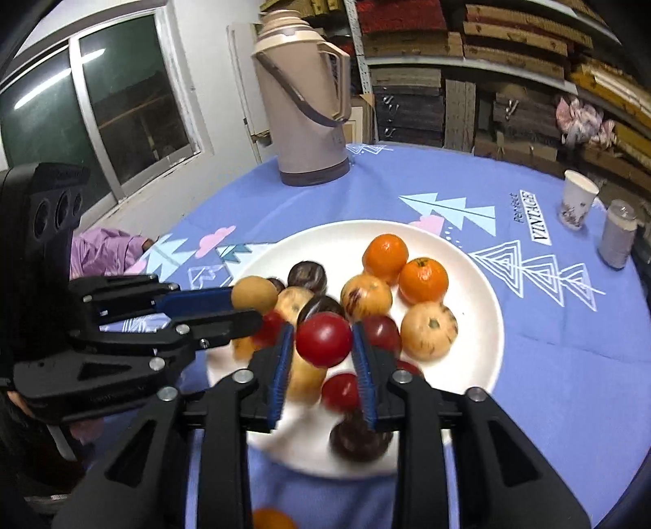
> If a waterline drawn on the image rose steadily from its bottom edge, which of the beige thermos jug or the red tomato @ <324, 338> would it reach last?
Options: the red tomato | the beige thermos jug
the beige thermos jug
> In a NumPy image array indexed as img[row, col] with row 0 at the top, is the row index of the beige thermos jug smaller than that of the red tomato @ <324, 338>?
Options: yes | no
yes
> To put the white plate @ <473, 362> dead centre, is aiming the camera a bit more to the left the correct fix?
Options: yes | no
no
